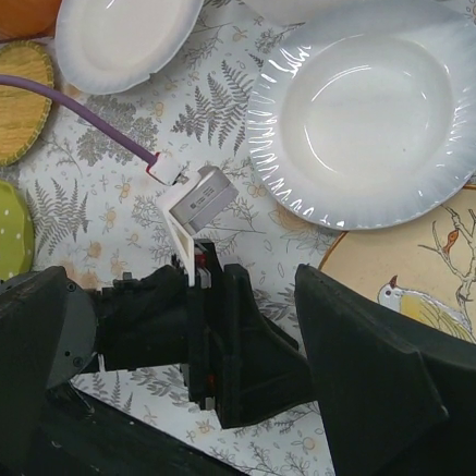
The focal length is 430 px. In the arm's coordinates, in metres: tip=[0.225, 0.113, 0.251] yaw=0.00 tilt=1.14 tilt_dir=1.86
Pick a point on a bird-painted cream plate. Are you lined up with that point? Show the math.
Bird-painted cream plate: at (453, 268)
Where the gripper would land, going straight down: (333, 290)
Gap right in the picture ≈ 0.085 m
Gap up in the picture ≈ 0.014 m
Picture right, in the arm's axes = (cos(yaw), sin(yaw)) = (cos(0.00), sin(0.00)) = (1.000, 0.000)
Picture up, in the arm's axes = (-sin(yaw), cos(yaw)) = (0.000, 1.000)
Move = gap right × picture right + gap up × picture up = 0.085 × (1.000, 0.000) + 0.014 × (0.000, 1.000) = (0.085, 0.014) m
Goal = tip + move = (0.225, 0.113) + (0.085, 0.014) = (0.310, 0.127) m
Length of the move = √(0.085² + 0.014²) = 0.086 m
Lined up (within 0.02 m)? 0.086 ≥ 0.02, so no
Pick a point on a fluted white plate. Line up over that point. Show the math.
Fluted white plate: at (374, 113)
Where the gripper would land, going straight down: (333, 290)
Gap right in the picture ≈ 0.042 m
Gap up in the picture ≈ 0.139 m
Picture right, in the arm's axes = (cos(yaw), sin(yaw)) = (cos(0.00), sin(0.00)) = (1.000, 0.000)
Picture up, in the arm's axes = (-sin(yaw), cos(yaw)) = (0.000, 1.000)
Move = gap right × picture right + gap up × picture up = 0.042 × (1.000, 0.000) + 0.139 × (0.000, 1.000) = (0.042, 0.139) m
Goal = tip + move = (0.225, 0.113) + (0.042, 0.139) = (0.267, 0.252) m
Length of the move = √(0.042² + 0.139²) = 0.145 m
Lined up before moving (within 0.02 m)? 0.145 ≥ 0.02, so no
